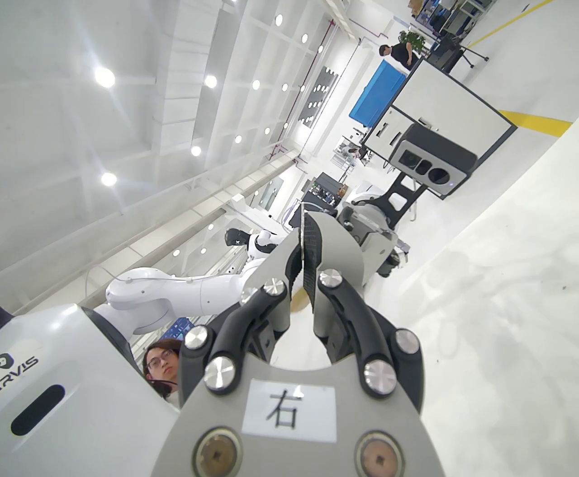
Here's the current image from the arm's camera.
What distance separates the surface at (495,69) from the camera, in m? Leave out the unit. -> 2.369
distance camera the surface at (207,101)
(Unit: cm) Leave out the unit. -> 370.5
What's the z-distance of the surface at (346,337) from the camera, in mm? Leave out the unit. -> 73
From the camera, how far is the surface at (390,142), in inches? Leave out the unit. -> 70.7
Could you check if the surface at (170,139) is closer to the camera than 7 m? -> yes
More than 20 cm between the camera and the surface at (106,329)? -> yes
